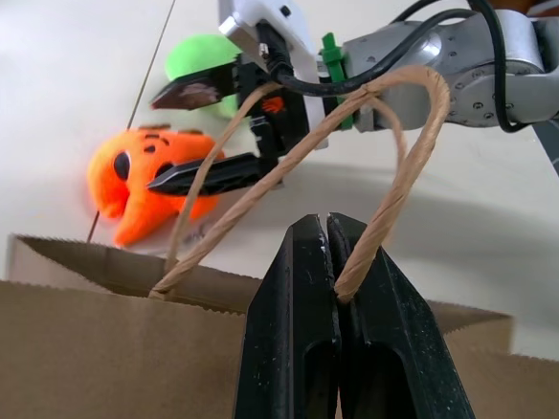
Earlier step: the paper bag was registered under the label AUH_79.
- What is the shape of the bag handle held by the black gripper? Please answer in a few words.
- A curved loop
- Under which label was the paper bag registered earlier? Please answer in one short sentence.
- The paper bag was registered under the label AUH_79.
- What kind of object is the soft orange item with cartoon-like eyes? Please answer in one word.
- Toy
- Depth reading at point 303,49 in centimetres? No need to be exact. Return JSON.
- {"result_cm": 19}
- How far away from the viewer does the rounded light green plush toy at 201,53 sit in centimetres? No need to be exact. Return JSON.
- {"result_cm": 30}
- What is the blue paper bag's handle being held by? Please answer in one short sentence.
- The paper bag is brown rather than blue, and its handle is held by a black gripper.
